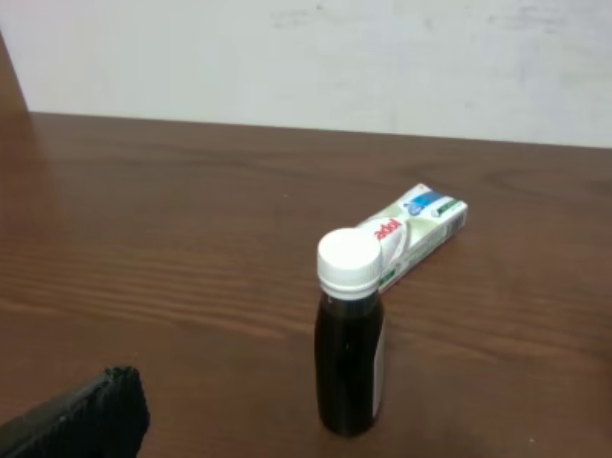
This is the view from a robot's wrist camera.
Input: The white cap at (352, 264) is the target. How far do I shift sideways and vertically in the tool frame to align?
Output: The sideways and vertical offset from the gripper's axis to the white cap at (352, 264) is 0.7 cm to the left and 4.9 cm down.
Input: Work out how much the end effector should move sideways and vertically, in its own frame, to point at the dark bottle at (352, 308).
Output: Shift 0.8 cm to the left and 7.1 cm down.
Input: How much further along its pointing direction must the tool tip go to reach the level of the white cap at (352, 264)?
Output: Still 12.2 cm.
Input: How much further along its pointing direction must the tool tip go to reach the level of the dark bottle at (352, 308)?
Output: Still 11.9 cm.
